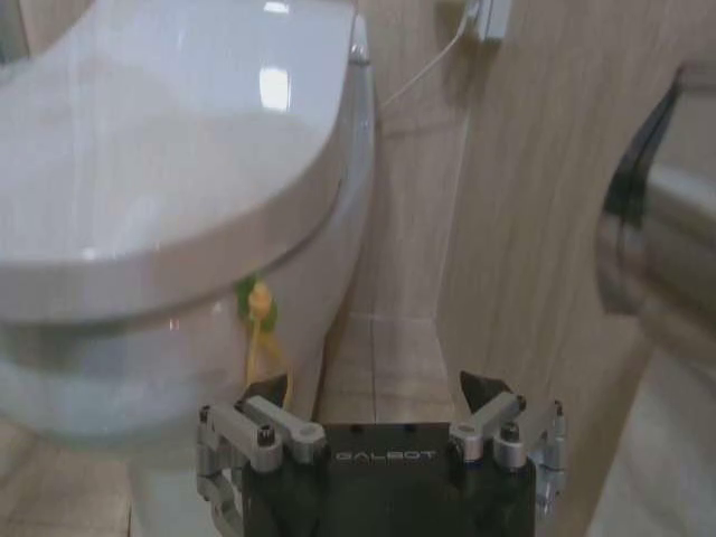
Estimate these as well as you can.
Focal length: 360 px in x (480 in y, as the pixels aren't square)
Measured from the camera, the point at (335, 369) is 34 in away.
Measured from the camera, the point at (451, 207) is 35 in away.
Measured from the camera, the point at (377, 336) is 38 in away.
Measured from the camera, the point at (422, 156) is 34 in away.
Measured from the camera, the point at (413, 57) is 32 in away.
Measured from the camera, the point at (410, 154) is 34 in away.
